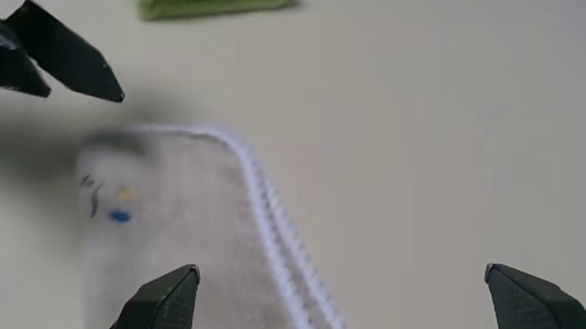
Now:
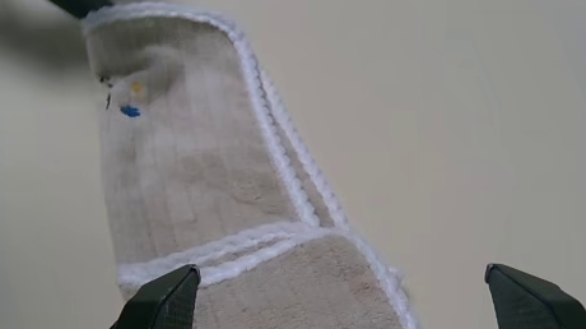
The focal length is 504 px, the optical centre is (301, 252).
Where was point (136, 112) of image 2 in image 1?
[126, 217]
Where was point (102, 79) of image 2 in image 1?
[89, 177]
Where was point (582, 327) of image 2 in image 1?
on the gripper
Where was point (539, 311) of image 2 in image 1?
on the gripper
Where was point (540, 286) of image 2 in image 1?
on the gripper
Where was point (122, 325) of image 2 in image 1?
on the gripper
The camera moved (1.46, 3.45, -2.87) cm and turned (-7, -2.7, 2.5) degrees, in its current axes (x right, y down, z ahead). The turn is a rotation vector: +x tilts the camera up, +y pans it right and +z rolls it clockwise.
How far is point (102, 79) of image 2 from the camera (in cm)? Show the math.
In image 1: (89, 177)
Lens distortion: small
With the camera's turn undone = (89, 177) rotated by (7, 2.7, -2.5) degrees = (107, 124)
Disparity in y = 124 - 79 = 45 px
Pixels from centre = 124 - 252 = -128 px
Depth = (focal length × move down - pixels from centre × move ahead) / disparity = (504 × 3.45 - (-128) × (-2.87)) / 45 = (1738.8 - 367.36) / 45 = 1371.44 / 45 = 30.5 cm
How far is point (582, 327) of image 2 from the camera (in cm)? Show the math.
In image 1: it moves with the camera, so can't triangulate
Depth by eye ≈ 8.9 cm
